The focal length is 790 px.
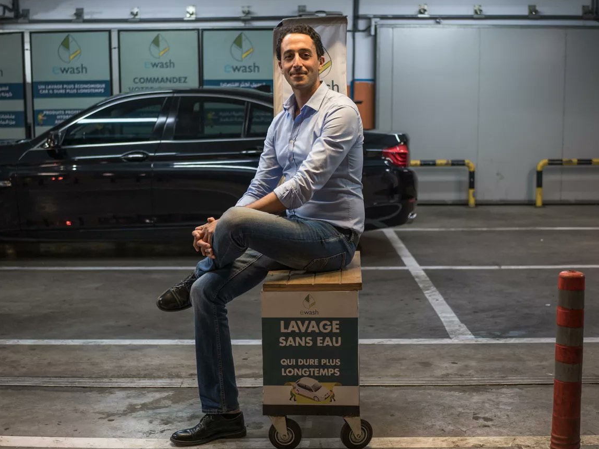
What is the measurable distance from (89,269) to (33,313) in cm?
158

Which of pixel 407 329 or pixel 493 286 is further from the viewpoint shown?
pixel 493 286

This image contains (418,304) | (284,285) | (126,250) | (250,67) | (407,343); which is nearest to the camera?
(284,285)

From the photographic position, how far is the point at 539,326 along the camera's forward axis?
17.5ft

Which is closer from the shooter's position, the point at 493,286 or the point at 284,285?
the point at 284,285

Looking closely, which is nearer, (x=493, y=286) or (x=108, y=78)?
(x=493, y=286)

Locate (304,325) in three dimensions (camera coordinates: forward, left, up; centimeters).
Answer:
(324, -2, -41)

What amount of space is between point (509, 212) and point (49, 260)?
6.59 meters

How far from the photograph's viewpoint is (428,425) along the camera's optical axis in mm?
3609

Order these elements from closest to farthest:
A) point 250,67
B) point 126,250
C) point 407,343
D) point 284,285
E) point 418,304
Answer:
point 284,285 → point 407,343 → point 418,304 → point 126,250 → point 250,67

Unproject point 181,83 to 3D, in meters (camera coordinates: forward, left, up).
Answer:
(12.18, 1.83, 2.18)

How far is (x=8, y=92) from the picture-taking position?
12443 mm

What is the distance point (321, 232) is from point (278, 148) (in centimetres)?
49

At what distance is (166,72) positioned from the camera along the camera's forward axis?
39.8 ft

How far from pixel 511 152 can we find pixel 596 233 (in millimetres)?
3208

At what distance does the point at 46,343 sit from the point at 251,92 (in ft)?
11.1

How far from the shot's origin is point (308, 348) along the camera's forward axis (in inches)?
128

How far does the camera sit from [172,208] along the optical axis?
736 cm

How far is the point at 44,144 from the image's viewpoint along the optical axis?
24.5ft

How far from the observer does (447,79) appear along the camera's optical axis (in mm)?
12155

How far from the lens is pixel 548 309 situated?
5.78 m

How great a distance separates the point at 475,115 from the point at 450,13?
5.34ft

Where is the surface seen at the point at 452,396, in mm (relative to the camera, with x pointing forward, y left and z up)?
(4002, -774, -870)
